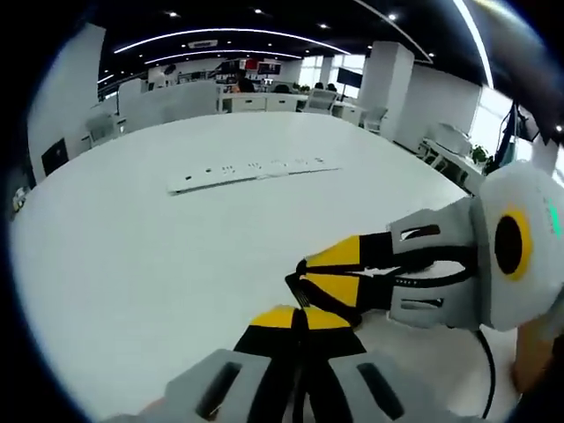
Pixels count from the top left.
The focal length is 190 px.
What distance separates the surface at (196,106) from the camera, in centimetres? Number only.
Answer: 62.8
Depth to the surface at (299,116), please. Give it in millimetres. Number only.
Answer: 724
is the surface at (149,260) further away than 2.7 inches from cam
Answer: Yep
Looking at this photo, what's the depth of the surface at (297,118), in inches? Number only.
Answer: 26.9
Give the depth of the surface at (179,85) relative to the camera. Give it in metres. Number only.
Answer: 0.536
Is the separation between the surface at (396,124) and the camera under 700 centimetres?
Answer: Yep
